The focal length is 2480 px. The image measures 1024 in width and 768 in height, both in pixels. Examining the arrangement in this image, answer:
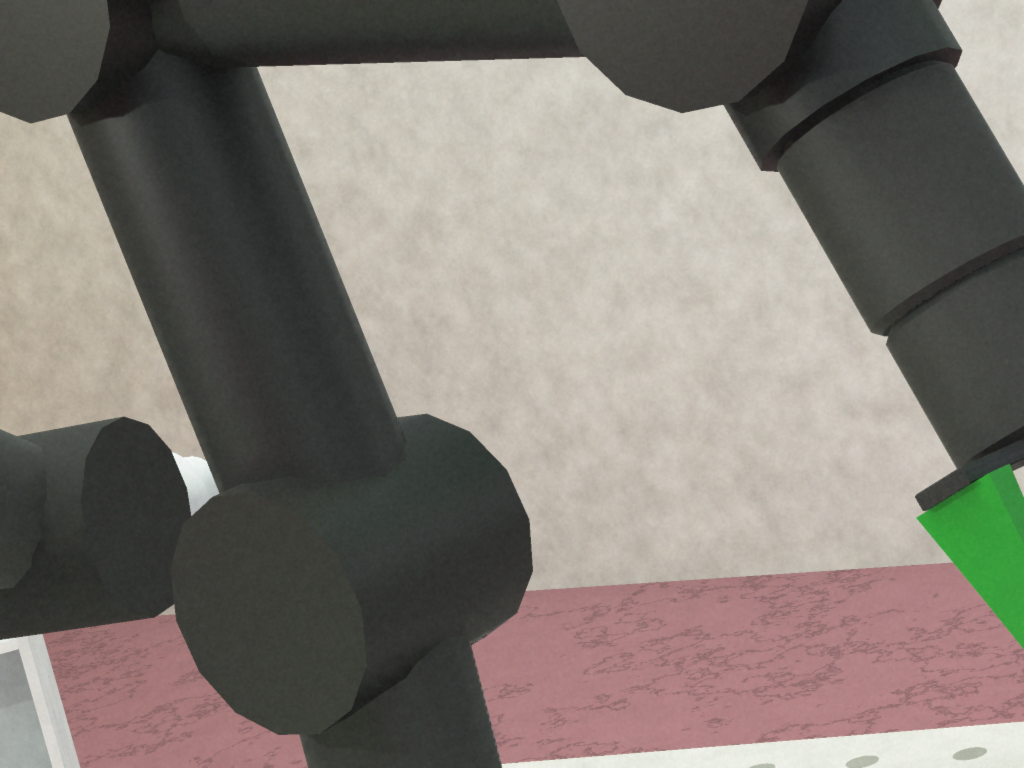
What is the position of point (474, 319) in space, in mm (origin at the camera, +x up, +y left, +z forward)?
(118, 69, 4539)

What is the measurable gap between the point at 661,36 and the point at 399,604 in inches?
10.09

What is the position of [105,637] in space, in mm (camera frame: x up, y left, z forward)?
(-525, 841, 5127)

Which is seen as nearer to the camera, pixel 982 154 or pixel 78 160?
pixel 982 154

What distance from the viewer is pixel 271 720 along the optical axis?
974 millimetres

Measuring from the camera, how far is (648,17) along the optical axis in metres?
0.814

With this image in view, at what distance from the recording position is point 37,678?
2214mm

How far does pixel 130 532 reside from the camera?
130.4 cm

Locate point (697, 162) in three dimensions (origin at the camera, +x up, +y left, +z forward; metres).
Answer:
(0.374, -0.314, 4.188)

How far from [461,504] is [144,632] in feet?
13.743

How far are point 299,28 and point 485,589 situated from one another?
9.35 inches

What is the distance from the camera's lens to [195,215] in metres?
0.957

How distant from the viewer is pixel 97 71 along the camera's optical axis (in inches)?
36.76

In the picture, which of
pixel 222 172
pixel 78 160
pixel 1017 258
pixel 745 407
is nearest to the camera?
pixel 1017 258

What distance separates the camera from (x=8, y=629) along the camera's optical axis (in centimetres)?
132.1

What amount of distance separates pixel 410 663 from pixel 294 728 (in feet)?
0.170

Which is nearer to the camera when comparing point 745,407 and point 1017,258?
point 1017,258

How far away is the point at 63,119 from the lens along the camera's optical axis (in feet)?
16.342

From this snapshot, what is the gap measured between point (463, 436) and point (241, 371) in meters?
0.104

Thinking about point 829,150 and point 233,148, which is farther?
point 233,148

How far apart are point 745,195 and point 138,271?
3.234 meters

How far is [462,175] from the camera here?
14.657 feet

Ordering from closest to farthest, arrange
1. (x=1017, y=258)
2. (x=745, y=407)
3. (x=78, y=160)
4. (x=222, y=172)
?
(x=1017, y=258), (x=222, y=172), (x=745, y=407), (x=78, y=160)
